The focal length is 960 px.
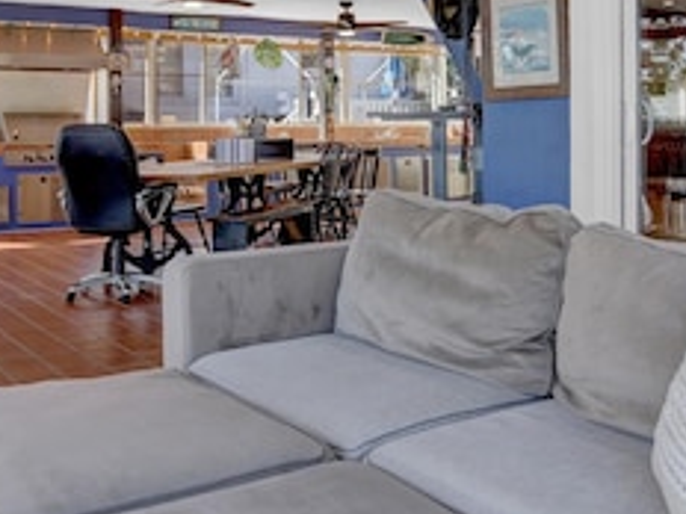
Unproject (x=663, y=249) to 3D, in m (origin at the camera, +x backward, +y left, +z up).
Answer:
(-1.98, -0.67, 0.02)

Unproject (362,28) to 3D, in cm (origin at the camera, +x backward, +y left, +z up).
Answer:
(-1195, -25, 291)

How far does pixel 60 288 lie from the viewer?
632 centimetres

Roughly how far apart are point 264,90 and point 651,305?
1064 centimetres

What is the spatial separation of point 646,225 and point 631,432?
234 centimetres

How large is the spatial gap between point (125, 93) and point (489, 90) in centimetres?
711

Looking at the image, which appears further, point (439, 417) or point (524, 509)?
point (439, 417)

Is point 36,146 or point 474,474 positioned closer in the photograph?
point 474,474

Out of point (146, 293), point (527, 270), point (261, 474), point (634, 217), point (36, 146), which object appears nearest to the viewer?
point (261, 474)

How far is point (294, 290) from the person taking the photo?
9.32 ft

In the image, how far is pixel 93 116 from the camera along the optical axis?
10.7 meters

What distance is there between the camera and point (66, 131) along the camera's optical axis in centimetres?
547

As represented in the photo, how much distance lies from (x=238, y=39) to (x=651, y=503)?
10.6 metres

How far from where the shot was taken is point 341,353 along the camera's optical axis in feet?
8.49

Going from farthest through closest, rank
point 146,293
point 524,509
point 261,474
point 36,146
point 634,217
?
point 36,146
point 146,293
point 634,217
point 261,474
point 524,509

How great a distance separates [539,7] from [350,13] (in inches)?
266

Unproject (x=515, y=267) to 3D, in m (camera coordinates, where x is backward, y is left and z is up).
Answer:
(-2.27, -0.41, -0.02)

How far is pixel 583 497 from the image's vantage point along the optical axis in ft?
5.30

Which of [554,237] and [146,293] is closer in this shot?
[554,237]

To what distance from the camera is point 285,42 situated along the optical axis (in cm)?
1184

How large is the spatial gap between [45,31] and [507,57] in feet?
23.5

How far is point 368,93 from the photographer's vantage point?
12900 millimetres

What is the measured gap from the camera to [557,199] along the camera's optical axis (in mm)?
4284
